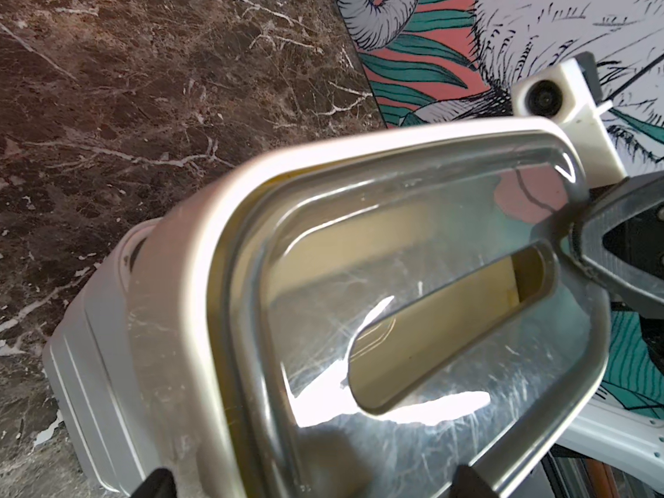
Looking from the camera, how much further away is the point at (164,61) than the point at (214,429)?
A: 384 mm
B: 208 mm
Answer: A: 384 mm
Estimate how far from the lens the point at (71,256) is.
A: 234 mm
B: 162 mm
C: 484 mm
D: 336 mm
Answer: D: 336 mm
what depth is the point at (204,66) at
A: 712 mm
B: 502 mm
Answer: B: 502 mm
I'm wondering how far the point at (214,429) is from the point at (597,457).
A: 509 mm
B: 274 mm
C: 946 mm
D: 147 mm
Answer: A: 509 mm
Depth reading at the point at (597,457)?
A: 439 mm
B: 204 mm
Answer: A: 439 mm
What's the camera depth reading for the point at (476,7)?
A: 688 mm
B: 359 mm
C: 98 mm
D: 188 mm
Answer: A: 688 mm
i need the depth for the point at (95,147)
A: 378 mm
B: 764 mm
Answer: A: 378 mm
